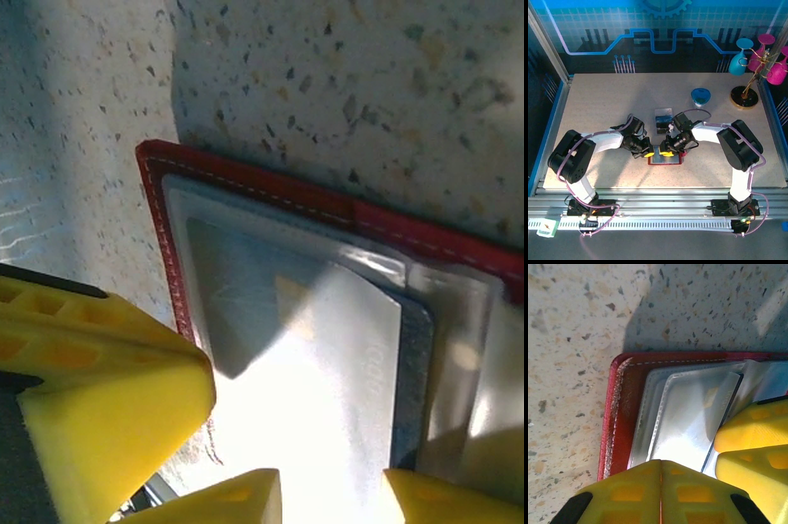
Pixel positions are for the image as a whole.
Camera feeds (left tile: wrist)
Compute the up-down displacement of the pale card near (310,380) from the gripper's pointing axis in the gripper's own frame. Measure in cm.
1.7 cm up.
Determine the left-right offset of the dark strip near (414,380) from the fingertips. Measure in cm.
1.3 cm to the right.
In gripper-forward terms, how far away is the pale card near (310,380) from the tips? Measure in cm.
1.3 cm.
